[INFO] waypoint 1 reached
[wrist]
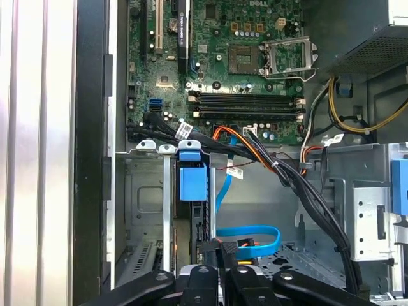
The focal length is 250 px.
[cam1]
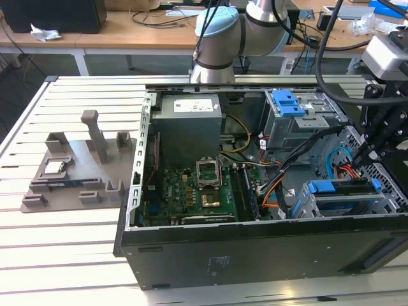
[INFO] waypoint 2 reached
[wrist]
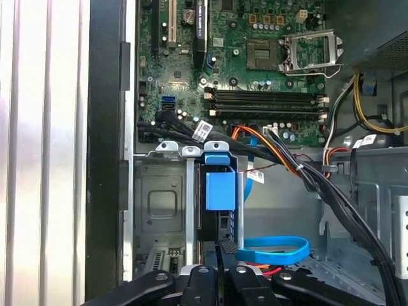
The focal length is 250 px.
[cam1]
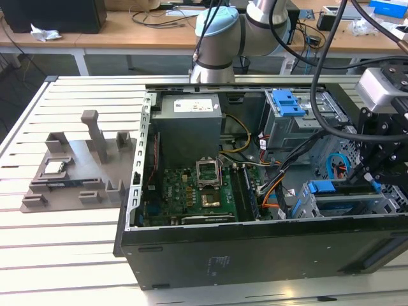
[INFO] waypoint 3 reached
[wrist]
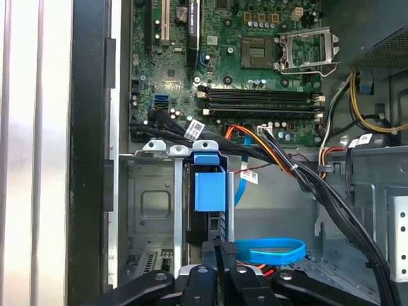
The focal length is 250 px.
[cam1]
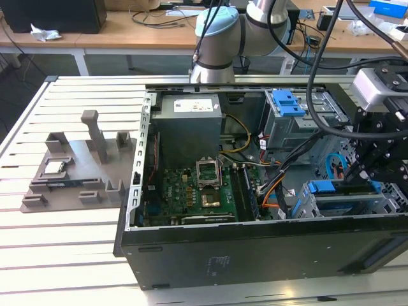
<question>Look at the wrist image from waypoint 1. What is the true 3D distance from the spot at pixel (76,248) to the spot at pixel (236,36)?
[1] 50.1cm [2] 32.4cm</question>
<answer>2</answer>
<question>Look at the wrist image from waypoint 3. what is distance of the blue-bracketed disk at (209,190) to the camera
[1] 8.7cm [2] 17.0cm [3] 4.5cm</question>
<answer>2</answer>
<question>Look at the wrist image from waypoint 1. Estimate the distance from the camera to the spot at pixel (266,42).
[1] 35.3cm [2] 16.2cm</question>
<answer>1</answer>
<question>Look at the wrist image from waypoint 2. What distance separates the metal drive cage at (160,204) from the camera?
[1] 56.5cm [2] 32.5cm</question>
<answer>2</answer>
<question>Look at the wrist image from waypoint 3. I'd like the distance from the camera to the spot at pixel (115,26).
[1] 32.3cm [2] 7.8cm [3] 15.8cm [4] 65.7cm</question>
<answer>3</answer>
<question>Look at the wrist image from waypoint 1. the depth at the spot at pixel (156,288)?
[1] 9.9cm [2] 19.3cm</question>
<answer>1</answer>
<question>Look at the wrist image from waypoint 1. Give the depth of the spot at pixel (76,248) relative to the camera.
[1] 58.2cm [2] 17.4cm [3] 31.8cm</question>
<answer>2</answer>
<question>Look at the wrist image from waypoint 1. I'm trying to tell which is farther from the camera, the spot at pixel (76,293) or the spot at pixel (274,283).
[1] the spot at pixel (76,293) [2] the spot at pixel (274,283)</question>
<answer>1</answer>
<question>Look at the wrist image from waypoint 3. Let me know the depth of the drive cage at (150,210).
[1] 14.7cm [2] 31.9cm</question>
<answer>2</answer>
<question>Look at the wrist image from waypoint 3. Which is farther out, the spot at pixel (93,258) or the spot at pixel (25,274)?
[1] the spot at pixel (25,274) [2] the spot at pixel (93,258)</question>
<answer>1</answer>
